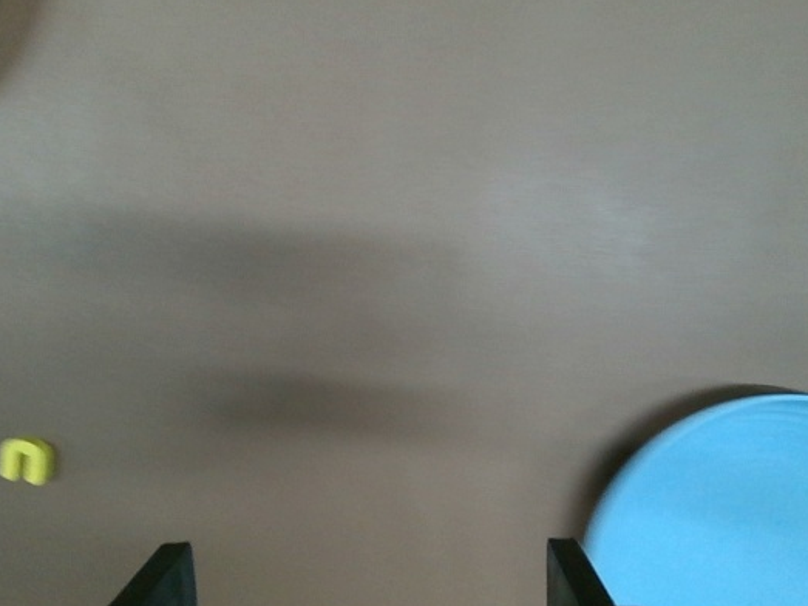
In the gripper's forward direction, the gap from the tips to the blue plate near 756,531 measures 6.1 in.
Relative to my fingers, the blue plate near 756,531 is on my right.
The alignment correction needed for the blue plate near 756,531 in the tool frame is 8.0 in to the right and 2.7 in down.
